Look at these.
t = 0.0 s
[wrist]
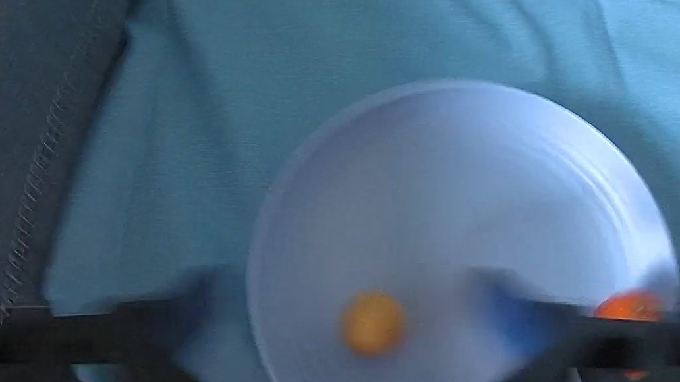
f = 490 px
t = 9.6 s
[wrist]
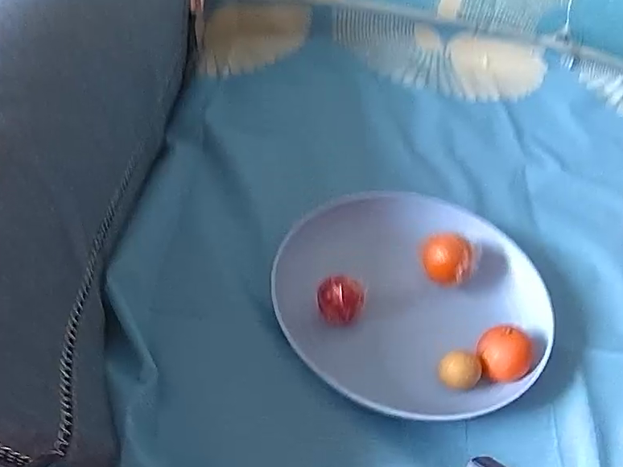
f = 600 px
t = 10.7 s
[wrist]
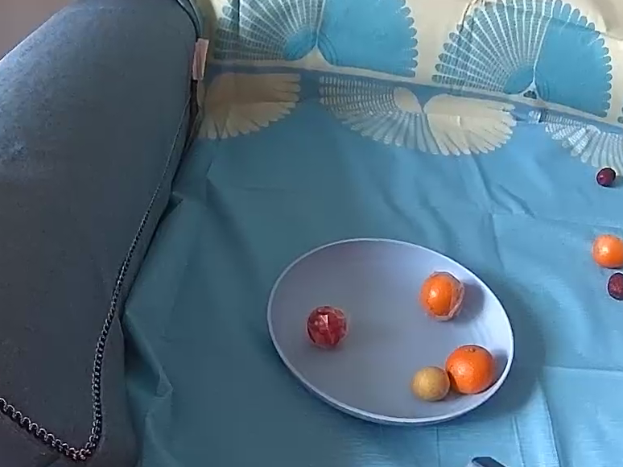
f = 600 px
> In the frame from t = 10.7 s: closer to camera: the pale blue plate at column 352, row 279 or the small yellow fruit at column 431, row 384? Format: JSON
{"estimate": "small yellow fruit"}
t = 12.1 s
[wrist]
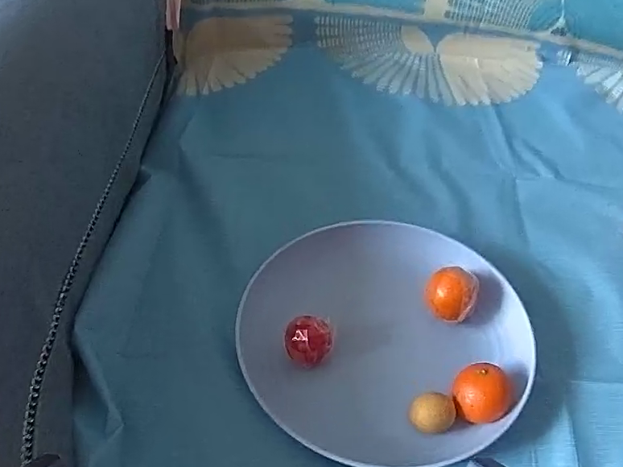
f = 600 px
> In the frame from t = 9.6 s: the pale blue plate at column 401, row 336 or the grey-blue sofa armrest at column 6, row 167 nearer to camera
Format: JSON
{"estimate": "grey-blue sofa armrest"}
